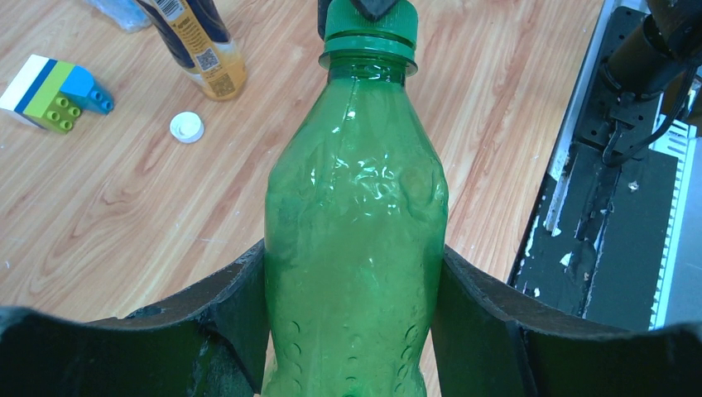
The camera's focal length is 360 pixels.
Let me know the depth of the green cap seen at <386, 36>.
10.3 cm
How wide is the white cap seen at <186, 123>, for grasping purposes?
3.1 cm
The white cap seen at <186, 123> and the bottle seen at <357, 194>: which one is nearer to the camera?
the bottle
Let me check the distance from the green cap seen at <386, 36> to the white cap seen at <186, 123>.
31.4 cm
